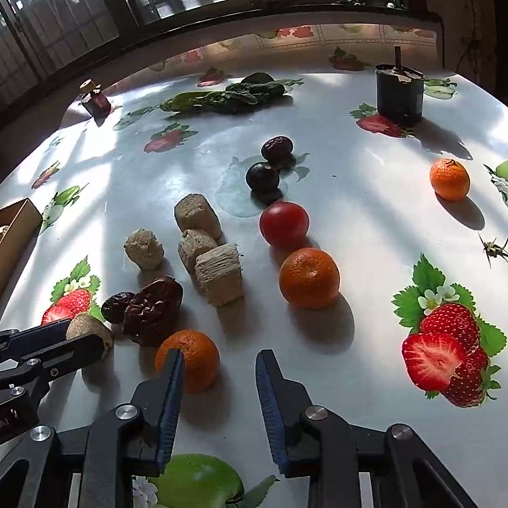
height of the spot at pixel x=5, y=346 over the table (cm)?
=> Its height is 4 cm.
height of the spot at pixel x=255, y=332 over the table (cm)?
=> Its height is 0 cm.
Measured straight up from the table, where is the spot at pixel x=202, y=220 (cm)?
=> It's 2 cm up.
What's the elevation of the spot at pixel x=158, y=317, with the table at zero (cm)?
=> It's 2 cm up.
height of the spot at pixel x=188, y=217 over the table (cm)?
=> Its height is 3 cm.
